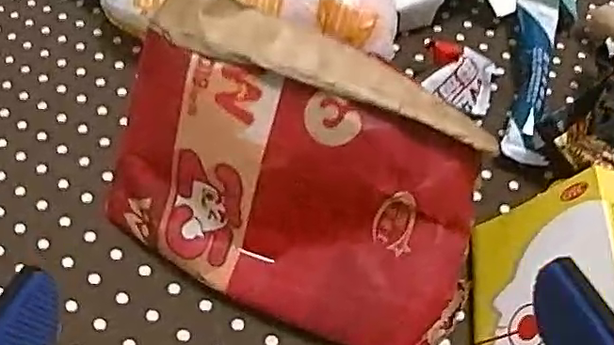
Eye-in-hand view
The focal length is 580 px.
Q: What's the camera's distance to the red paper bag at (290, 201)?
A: 165mm.
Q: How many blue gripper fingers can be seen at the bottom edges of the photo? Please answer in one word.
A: Two
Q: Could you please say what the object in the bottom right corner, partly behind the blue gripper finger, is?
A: A yellow and white box
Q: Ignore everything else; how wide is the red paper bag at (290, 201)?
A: 112mm.
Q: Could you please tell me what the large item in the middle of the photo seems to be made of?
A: It seems to be made of paper.
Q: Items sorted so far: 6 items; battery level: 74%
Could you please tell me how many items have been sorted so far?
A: So far, 6 items have been sorted.
